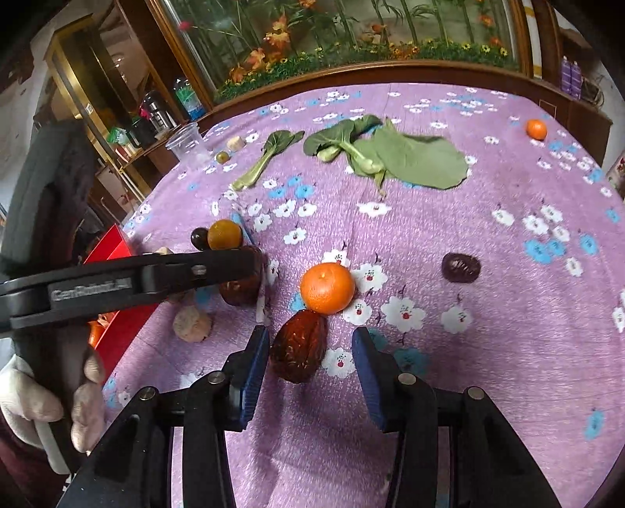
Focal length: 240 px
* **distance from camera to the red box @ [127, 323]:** 7 inches
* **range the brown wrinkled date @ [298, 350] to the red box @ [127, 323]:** 8 inches
